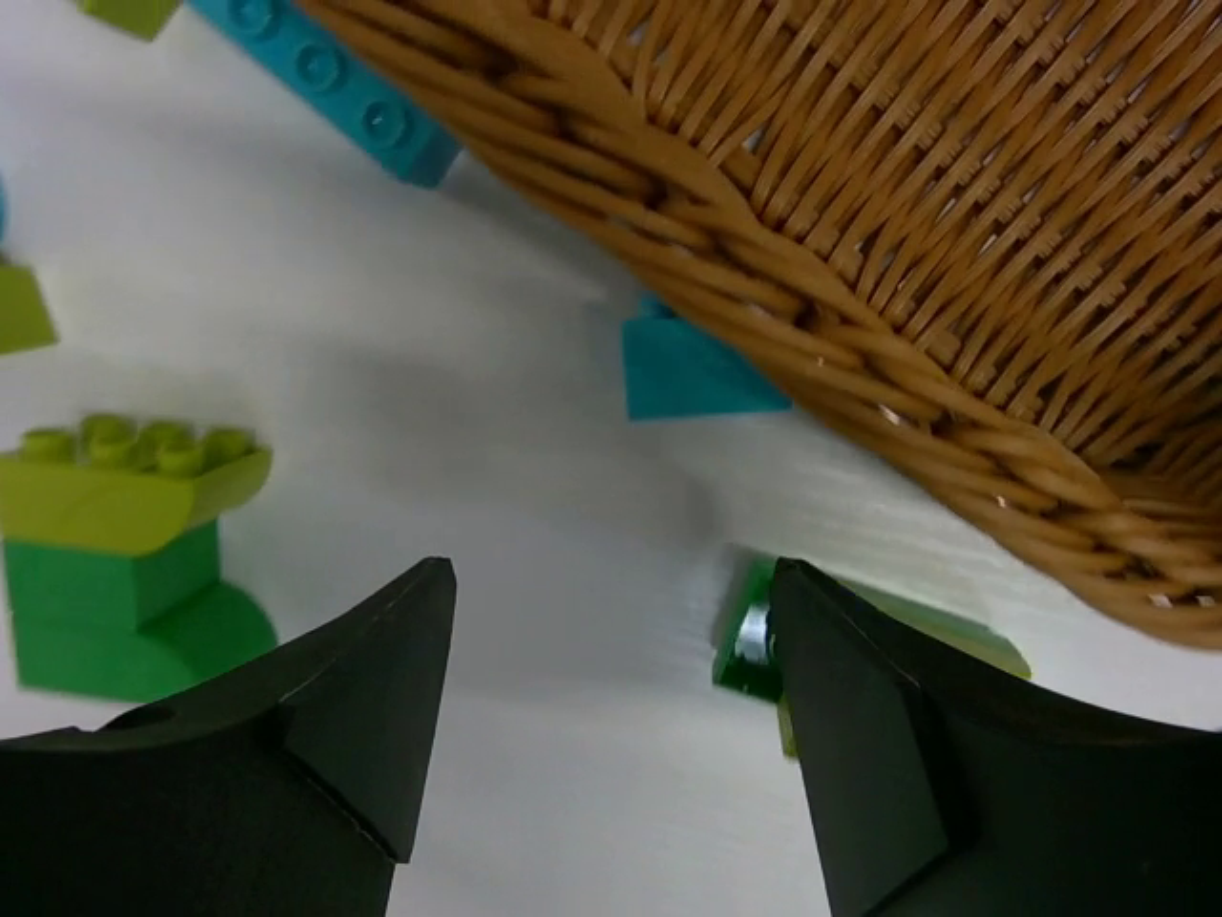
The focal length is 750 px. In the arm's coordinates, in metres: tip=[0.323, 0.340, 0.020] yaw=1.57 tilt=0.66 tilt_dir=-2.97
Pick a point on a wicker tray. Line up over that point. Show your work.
Wicker tray: pixel (936, 209)
Where the gripper would land: (631, 527)
Offset right in the picture ≈ 0.063 m
Offset up in the picture ≈ 0.071 m
Picture right, in the arm's axes = (cos(yaw), sin(yaw)) = (cos(1.57), sin(1.57)) = (0.001, 1.000)
Picture up, in the arm's axes = (-sin(yaw), cos(yaw)) = (-1.000, 0.001)
Move = offset right × picture right + offset up × picture up = 0.063 × (0.001, 1.000) + 0.071 × (-1.000, 0.001) = (-0.071, 0.063) m
New position = tip + move = (0.323, 0.340) + (-0.071, 0.063) = (0.252, 0.403) m
Distance to move = √((-0.071)² + 0.063²) = 0.095 m
Lined up already (within 0.02 m)? 0.095 ≥ 0.02, so no
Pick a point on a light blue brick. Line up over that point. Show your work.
Light blue brick: pixel (294, 48)
Where the gripper would land: (631, 527)
Offset right in the picture ≈ -0.062 m
Offset up in the picture ≈ 0.102 m
Picture right, in the arm's axes = (cos(yaw), sin(yaw)) = (cos(1.57), sin(1.57)) = (0.001, 1.000)
Picture up, in the arm's axes = (-sin(yaw), cos(yaw)) = (-1.000, 0.001)
Move = offset right × picture right + offset up × picture up = -0.062 × (0.001, 1.000) + 0.102 × (-1.000, 0.001) = (-0.102, -0.062) m
New position = tip + move = (0.323, 0.340) + (-0.102, -0.062) = (0.221, 0.278) m
Distance to move = √((-0.102)² + (-0.062)²) = 0.119 m
Lined up already (within 0.02 m)? 0.119 ≥ 0.02, so no
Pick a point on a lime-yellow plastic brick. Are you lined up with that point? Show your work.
Lime-yellow plastic brick: pixel (111, 486)
Where the gripper would land: (631, 527)
Offset right in the picture ≈ -0.109 m
Offset up in the picture ≈ 0.016 m
Picture right, in the arm's axes = (cos(yaw), sin(yaw)) = (cos(1.57), sin(1.57)) = (0.001, 1.000)
Picture up, in the arm's axes = (-sin(yaw), cos(yaw)) = (-1.000, 0.001)
Move = offset right × picture right + offset up × picture up = -0.109 × (0.001, 1.000) + 0.016 × (-1.000, 0.001) = (-0.016, -0.109) m
New position = tip + move = (0.323, 0.340) + (-0.016, -0.109) = (0.307, 0.231) m
Distance to move = √((-0.016)² + (-0.109)²) = 0.110 m
Lined up (within 0.02 m)? 0.110 ≥ 0.02, so no
